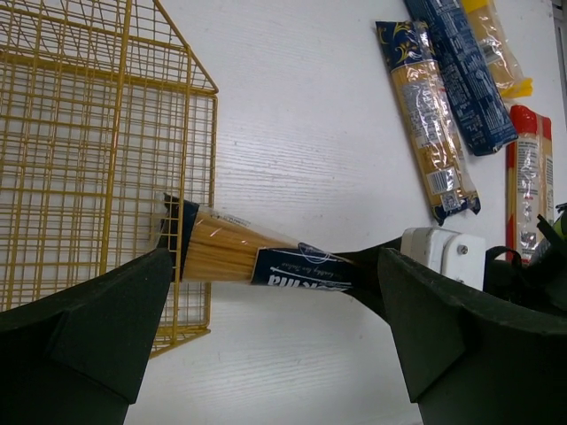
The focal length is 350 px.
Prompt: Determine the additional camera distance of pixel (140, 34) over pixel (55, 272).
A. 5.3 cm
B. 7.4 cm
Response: A

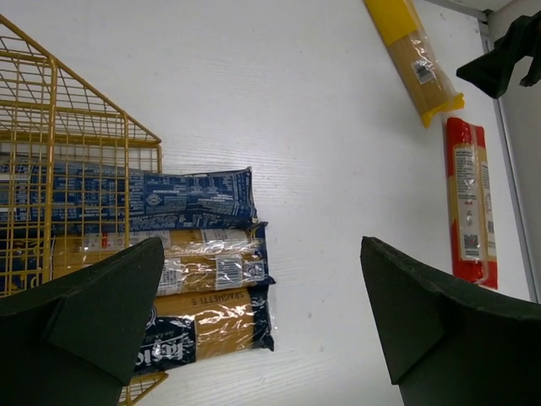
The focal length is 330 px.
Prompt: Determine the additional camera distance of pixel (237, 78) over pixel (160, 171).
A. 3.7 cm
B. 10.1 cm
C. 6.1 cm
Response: C

